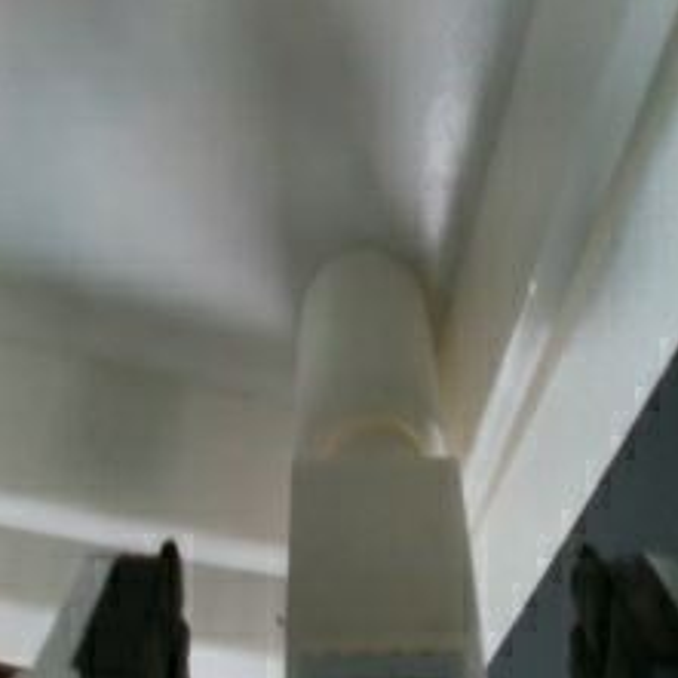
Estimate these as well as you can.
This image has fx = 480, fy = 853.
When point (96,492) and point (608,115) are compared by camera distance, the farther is point (96,492).
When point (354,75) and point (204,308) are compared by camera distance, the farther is point (204,308).
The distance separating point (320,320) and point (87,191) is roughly 5.2 centimeters.
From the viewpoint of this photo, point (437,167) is 10.3 centimeters away.
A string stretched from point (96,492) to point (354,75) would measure 7.4 centimeters.
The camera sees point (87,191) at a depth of 10.5 centimeters.
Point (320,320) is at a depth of 10.5 centimeters.
